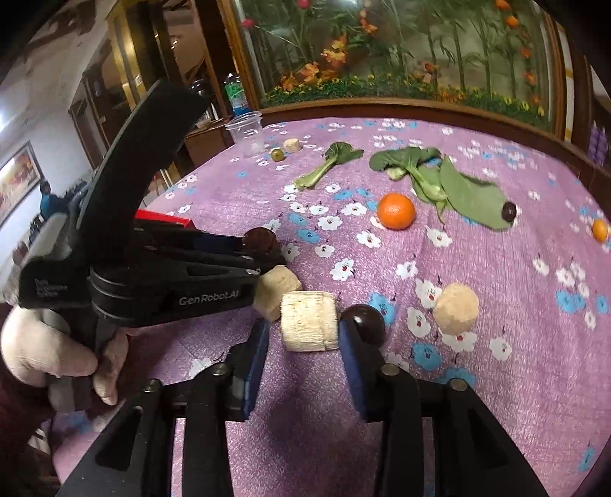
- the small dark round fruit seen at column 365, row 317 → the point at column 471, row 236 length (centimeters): 14.2
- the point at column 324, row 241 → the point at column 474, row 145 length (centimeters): 39.8
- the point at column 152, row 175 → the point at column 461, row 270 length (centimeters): 20.2
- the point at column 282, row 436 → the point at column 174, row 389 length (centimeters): 6.9
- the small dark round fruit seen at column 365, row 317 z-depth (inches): 4.9
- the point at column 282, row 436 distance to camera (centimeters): 10.2
